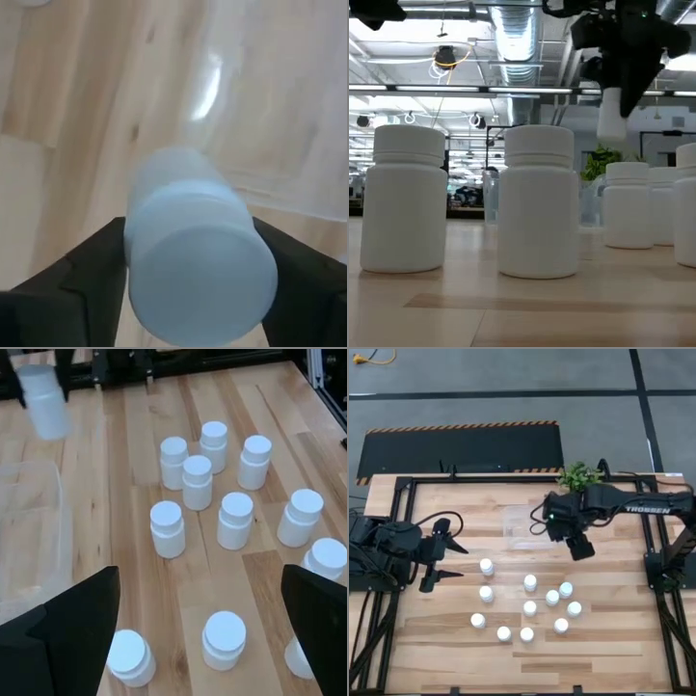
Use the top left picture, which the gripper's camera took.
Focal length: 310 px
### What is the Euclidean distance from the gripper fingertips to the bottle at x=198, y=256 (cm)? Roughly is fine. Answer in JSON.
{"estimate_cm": 4}

